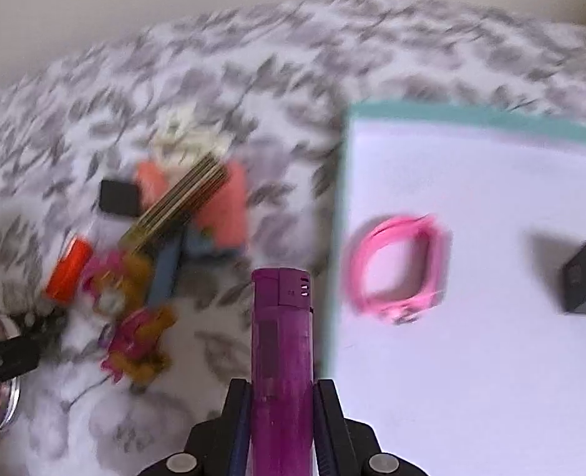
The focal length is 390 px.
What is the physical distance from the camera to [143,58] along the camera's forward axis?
16.88 inches

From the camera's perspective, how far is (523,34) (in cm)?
34.3

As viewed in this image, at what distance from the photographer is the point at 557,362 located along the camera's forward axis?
0.577ft

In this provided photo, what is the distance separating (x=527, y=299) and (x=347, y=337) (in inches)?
4.50

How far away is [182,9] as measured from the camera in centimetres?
46.3

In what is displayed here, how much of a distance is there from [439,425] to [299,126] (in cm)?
23.9

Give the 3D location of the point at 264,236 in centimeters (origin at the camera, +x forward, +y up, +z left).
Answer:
(25.6, 0.1, 1.9)

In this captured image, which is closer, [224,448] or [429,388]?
[224,448]

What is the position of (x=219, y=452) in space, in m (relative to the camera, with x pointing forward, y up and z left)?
(0.073, -0.047, 0.016)

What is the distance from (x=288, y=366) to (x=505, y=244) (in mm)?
178

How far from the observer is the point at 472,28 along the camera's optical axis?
0.354 meters

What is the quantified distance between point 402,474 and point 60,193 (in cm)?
37.2

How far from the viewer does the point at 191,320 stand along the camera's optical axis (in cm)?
23.3

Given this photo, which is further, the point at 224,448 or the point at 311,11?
the point at 311,11

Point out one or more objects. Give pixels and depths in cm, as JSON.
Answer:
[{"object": "orange container", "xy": [69, 267], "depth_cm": 25.4}, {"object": "black square", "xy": [117, 197], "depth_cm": 24.6}, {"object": "gold comb", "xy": [176, 199], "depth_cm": 23.3}, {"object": "purple lighter", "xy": [279, 348], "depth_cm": 11.6}, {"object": "white tray", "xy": [487, 115], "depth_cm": 24.5}, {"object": "pink watch", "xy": [397, 267], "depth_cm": 22.5}]

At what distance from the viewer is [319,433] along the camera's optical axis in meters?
0.093

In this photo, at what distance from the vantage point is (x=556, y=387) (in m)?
0.169
